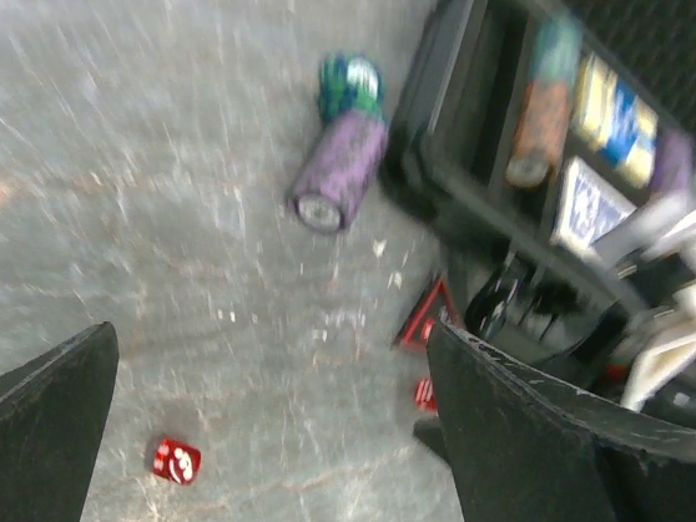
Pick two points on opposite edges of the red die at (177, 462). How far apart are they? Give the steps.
Physical span ≈ 2.1 cm
Opposite edges: (156, 454), (197, 469)
Apparent span = √((197 − 156)² + (469 − 454)²) = 44 px
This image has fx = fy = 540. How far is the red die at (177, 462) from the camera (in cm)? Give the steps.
Distance = focal length × physical span ÷ apparent span = 540 × 2.1 ÷ 44 = 25.8 cm
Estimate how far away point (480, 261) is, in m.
0.394
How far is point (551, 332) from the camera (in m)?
0.411
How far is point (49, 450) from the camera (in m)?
0.104
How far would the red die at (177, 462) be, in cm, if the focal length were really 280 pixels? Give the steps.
Distance = focal length × physical span ÷ apparent span = 280 × 2.1 ÷ 44 = 13.4 cm
